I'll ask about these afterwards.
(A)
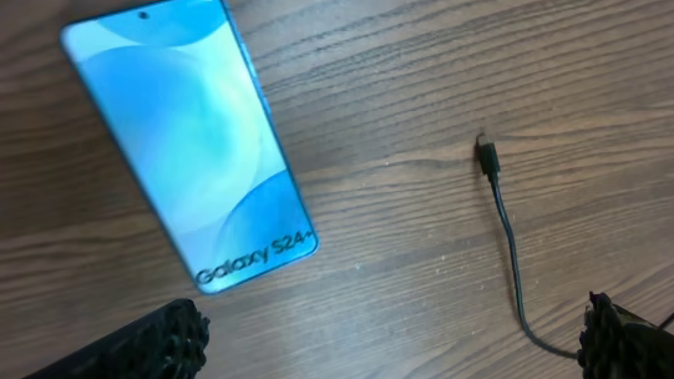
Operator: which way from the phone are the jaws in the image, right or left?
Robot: right
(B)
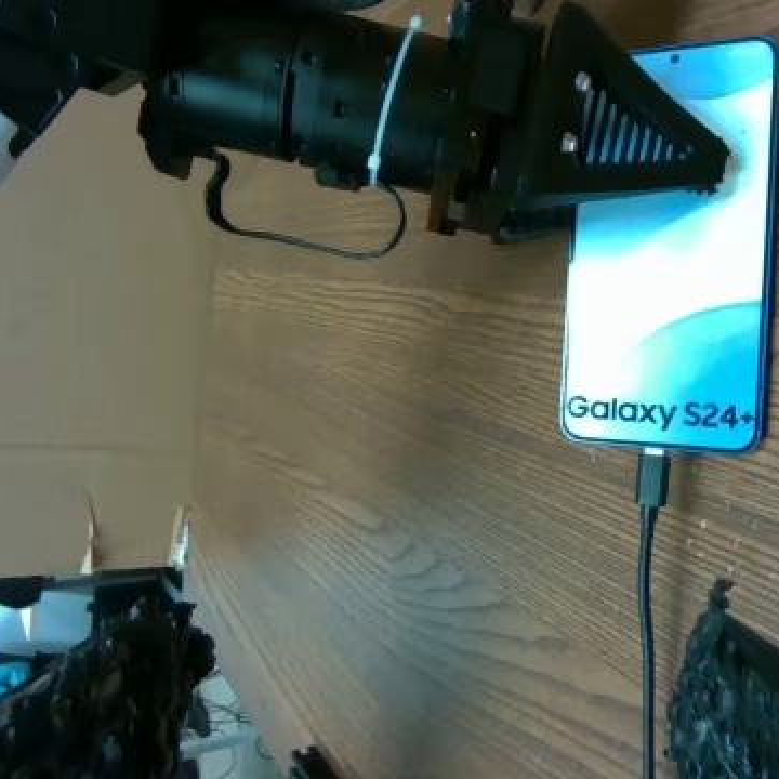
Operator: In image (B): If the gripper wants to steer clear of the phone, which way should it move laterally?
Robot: left
